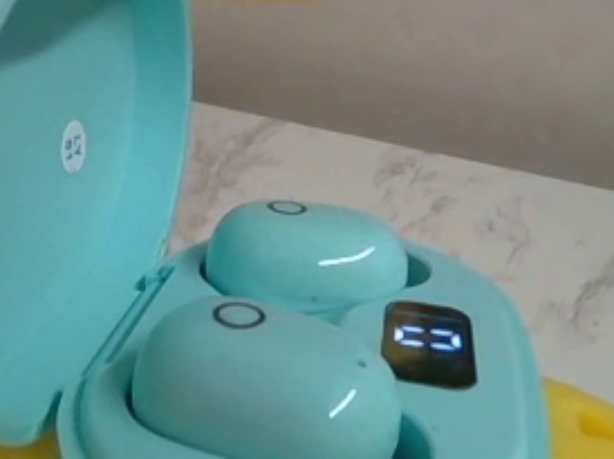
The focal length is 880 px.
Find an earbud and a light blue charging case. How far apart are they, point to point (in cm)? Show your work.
Earbud: at (261, 386), depth ≈ 6.2 cm
Light blue charging case: at (16, 133), depth ≈ 7.5 cm
Offset across the image ≈ 2.8 cm
Depth offset = 7.5 - 6.2 = 1.3 cm
Total distance = √(offset across the image² + depth offset²) = √(2.8² + 1.3²) = 3.1 cm
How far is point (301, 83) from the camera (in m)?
0.803
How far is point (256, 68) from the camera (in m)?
0.815
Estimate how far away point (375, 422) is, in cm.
6.3
